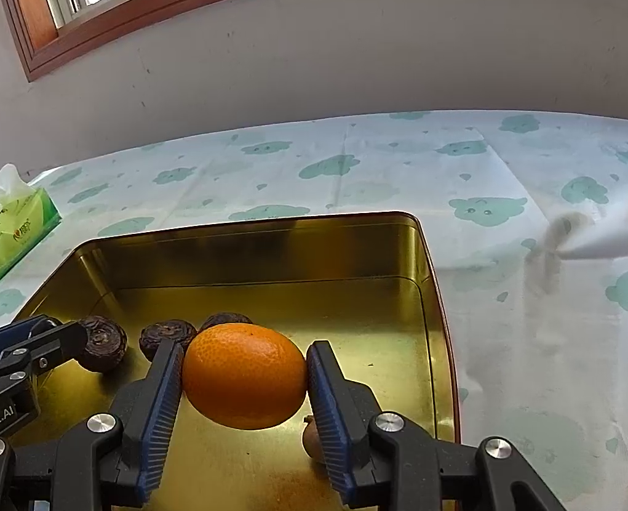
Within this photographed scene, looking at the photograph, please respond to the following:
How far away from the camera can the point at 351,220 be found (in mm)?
217

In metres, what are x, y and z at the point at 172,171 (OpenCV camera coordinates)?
(-0.186, -0.113, 0.472)

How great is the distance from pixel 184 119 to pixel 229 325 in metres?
0.682

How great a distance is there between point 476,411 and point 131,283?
24.7 centimetres

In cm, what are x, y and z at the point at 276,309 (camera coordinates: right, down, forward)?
(-2.3, 3.3, 23.3)

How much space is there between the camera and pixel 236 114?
66.4 cm

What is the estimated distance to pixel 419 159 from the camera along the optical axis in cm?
38.0

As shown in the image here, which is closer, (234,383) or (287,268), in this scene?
(234,383)

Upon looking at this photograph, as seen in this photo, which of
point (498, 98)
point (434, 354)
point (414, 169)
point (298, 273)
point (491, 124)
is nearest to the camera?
point (434, 354)

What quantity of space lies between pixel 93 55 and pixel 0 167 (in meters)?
0.594

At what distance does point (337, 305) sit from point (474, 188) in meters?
0.183

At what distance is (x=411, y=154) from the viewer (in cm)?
39.2

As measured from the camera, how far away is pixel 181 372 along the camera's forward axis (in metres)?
0.108

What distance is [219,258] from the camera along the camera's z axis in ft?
0.800

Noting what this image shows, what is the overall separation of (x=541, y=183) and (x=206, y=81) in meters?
0.585

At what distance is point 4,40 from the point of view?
0.604 metres

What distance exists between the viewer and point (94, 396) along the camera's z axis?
0.620 feet

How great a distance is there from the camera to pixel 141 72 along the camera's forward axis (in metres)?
0.639

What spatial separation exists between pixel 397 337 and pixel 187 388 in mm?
127

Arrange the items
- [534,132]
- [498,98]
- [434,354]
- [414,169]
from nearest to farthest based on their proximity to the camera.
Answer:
[434,354], [414,169], [534,132], [498,98]

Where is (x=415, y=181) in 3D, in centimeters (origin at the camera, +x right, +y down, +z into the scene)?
(9.7, -6.8, 34.3)

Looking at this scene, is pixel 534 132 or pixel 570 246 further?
pixel 534 132

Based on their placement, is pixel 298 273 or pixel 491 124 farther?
pixel 491 124
